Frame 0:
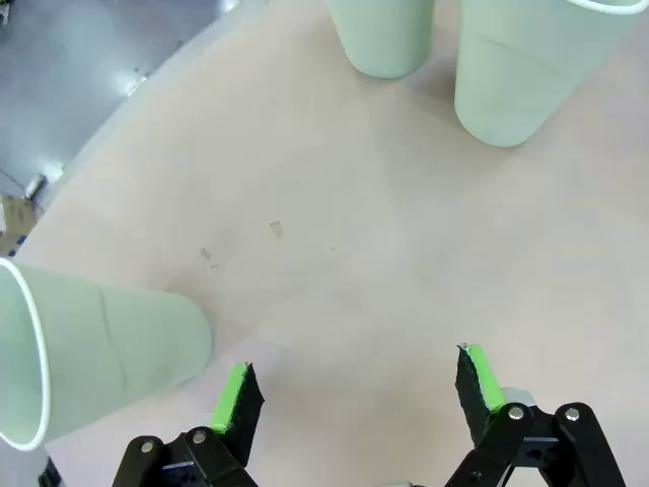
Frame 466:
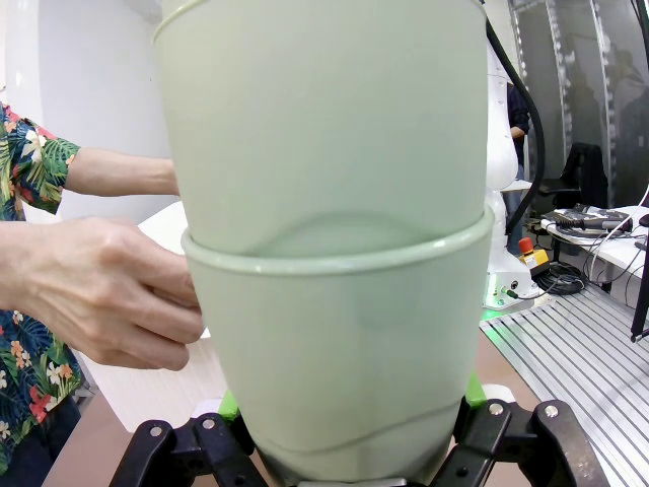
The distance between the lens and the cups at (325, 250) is 6.5 cm.
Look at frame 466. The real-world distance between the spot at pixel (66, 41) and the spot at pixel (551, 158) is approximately 437.0 cm.
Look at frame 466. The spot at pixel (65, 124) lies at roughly 159.0 cm from the camera.
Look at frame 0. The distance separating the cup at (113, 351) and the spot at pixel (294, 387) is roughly 13.2 cm.
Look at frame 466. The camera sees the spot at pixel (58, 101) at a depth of 150.2 cm.
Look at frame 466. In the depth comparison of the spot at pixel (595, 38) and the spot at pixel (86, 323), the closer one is the spot at pixel (86, 323).
